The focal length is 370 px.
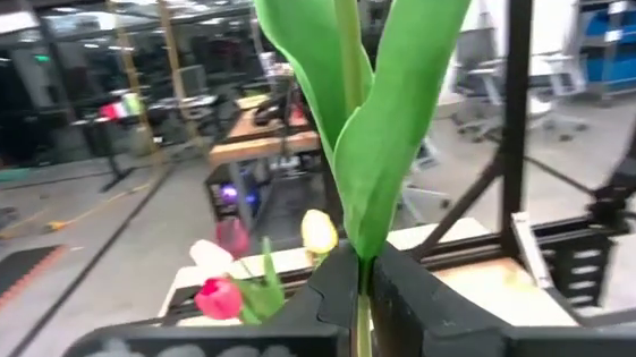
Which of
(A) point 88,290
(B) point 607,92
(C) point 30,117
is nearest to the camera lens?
(A) point 88,290

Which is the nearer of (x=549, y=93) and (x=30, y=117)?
(x=549, y=93)

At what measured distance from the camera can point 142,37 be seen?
4444 millimetres

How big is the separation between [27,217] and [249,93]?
2.82m

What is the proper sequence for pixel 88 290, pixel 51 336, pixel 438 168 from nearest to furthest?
pixel 51 336, pixel 88 290, pixel 438 168

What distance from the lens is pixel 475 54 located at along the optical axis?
422.5 cm

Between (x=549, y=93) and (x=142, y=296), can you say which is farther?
(x=549, y=93)

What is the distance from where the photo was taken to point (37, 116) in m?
4.64

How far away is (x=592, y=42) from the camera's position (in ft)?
13.66

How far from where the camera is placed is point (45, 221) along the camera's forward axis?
358.8 centimetres

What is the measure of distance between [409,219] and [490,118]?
2.33 m

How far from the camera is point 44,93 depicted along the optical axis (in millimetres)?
4550

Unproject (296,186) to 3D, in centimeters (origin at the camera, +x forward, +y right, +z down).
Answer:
(308.7, -17.7, 6.8)

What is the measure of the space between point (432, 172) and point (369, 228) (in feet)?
11.19

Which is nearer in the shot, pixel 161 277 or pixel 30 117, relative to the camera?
pixel 161 277

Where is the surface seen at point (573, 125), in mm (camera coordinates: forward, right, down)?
(3774, 2703, -566)

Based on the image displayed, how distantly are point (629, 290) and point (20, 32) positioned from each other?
6.03 meters

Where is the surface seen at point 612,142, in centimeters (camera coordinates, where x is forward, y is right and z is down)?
(331.0, 276.2, -34.1)

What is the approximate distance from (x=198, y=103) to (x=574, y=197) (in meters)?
3.62

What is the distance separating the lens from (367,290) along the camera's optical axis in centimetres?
9.2

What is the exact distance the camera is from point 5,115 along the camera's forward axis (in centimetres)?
458.5

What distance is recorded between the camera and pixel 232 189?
2.63 metres

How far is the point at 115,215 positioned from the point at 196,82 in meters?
1.69
